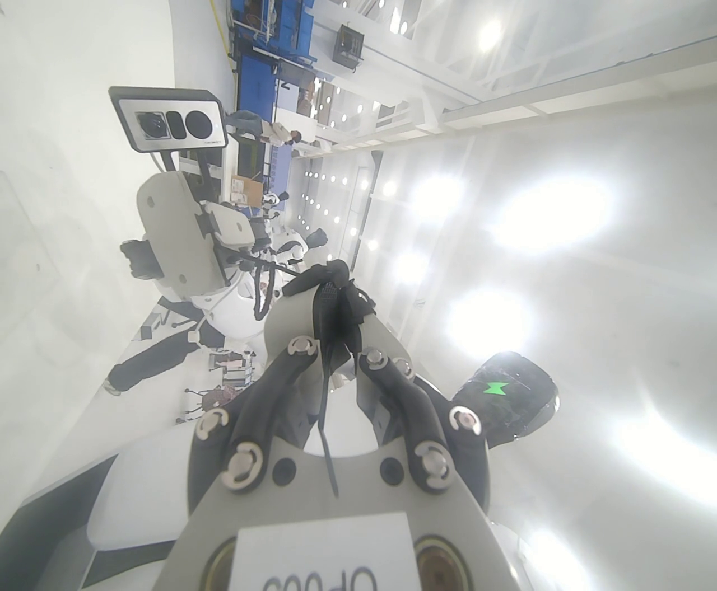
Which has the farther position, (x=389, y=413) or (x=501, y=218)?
(x=501, y=218)

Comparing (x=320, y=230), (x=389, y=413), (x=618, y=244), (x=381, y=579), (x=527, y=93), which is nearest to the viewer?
(x=381, y=579)

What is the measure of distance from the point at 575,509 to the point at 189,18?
713.2cm

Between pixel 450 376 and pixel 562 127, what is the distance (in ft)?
13.551

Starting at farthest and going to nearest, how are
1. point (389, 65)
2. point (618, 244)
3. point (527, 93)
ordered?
point (389, 65) → point (527, 93) → point (618, 244)

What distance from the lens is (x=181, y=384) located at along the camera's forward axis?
3454 mm

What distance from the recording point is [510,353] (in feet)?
2.122

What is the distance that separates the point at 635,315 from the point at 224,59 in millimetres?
6658

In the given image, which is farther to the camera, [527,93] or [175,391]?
[527,93]

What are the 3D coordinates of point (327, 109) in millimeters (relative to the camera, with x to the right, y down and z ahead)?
(-407, -4399, 5967)

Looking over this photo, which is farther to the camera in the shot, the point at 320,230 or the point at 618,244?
the point at 618,244

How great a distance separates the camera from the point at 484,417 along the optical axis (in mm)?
560

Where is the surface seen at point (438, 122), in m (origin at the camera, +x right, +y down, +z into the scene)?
(1.763, -3.207, 4.692)

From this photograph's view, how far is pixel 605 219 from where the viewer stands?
3105mm

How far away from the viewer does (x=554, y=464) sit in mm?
3384

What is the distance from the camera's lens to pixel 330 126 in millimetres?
6112

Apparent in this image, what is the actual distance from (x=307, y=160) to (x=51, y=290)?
7.224 meters

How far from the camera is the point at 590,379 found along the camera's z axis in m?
3.134

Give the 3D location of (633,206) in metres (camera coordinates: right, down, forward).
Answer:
(3.384, -1.025, 2.931)

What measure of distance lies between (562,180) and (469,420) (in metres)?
4.794

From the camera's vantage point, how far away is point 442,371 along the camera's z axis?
15.165 feet

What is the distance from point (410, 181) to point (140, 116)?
579.1 centimetres

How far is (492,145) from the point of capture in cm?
419.3
